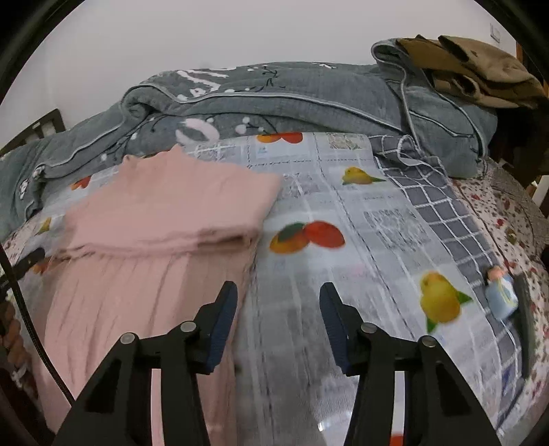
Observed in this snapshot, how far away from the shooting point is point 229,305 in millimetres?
96

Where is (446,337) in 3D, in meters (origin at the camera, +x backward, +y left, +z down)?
(-0.127, -0.150, 0.093)

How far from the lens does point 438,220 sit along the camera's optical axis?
25.2cm

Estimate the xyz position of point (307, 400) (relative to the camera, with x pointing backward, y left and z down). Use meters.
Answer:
(-0.113, -0.020, 0.116)

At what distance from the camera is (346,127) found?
36.6 cm

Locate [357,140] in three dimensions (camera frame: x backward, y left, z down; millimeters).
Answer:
(-360, -151, -180)

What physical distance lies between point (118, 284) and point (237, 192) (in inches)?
7.96

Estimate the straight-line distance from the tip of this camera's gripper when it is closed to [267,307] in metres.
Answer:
0.05

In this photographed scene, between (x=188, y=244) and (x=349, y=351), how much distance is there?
0.677 feet

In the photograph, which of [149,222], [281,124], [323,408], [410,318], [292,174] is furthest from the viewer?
[281,124]

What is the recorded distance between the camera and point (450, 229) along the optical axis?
0.24 metres

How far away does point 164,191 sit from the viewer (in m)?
0.30

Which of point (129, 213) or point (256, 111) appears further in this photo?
point (256, 111)

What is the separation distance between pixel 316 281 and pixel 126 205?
1.053ft

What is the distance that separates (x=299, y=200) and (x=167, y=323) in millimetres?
220

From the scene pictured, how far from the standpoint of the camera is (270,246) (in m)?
0.23

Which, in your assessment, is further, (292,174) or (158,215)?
(292,174)

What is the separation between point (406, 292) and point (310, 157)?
269 millimetres

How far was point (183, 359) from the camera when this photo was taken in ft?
0.19

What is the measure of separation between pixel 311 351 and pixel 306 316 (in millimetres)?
30

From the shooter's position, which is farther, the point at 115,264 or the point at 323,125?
the point at 323,125

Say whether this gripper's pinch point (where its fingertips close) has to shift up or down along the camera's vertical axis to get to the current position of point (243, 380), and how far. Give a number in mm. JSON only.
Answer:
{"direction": "down", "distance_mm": 72}

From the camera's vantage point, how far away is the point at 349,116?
35.4cm

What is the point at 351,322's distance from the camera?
0.265 ft

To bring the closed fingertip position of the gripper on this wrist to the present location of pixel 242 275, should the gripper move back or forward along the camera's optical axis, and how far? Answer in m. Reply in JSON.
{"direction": "forward", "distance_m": 0.067}

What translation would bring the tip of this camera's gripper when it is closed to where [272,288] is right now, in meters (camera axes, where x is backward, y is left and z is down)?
(-0.057, 0.007, 0.012)

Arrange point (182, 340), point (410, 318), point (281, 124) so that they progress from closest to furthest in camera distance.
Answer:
point (182, 340) < point (410, 318) < point (281, 124)
